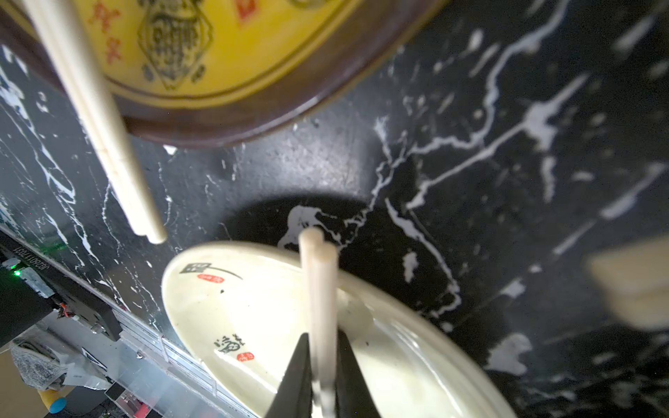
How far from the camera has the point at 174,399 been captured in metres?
0.362

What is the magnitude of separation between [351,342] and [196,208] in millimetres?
80

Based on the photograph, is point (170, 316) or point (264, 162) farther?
point (170, 316)

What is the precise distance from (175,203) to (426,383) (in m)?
0.119

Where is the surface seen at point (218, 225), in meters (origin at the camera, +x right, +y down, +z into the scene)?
(-0.044, 0.005, 0.097)

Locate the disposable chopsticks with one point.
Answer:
[320,286]

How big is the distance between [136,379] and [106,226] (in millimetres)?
444

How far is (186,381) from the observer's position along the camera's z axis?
261 mm

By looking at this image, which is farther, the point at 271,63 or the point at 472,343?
the point at 472,343

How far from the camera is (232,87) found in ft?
0.167

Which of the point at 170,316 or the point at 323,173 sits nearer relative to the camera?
the point at 323,173

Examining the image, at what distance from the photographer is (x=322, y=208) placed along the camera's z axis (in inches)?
2.81

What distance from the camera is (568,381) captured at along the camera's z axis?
0.220ft

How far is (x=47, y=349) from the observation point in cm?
51.1

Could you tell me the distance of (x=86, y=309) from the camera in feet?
0.796

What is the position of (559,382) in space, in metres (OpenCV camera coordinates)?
(0.069, 0.047, 0.068)

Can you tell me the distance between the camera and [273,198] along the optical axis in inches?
3.05

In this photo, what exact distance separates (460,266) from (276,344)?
9.9 centimetres
